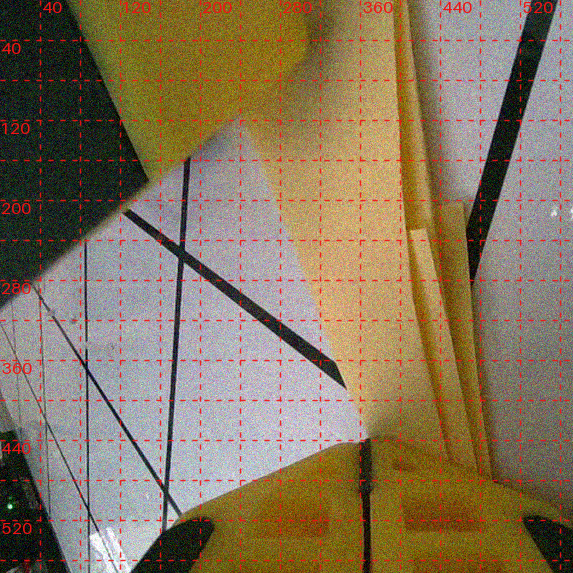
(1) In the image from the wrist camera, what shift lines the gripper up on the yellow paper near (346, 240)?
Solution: Left: 4 mm, up: 40 mm.
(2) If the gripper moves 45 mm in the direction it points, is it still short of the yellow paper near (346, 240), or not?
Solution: No.
